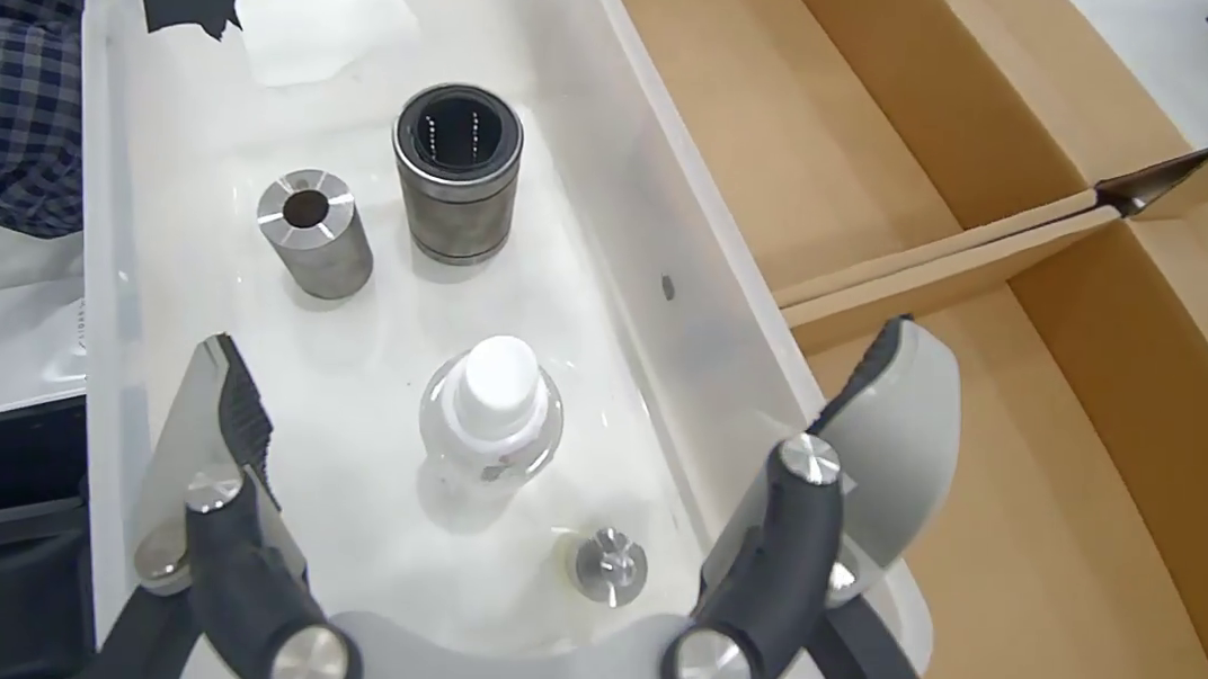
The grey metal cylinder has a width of 3.7 cm.
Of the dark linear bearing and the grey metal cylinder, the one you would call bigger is the dark linear bearing.
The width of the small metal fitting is 3.2 cm.
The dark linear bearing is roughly 4.6 cm across.
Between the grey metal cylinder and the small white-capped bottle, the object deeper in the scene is the grey metal cylinder.
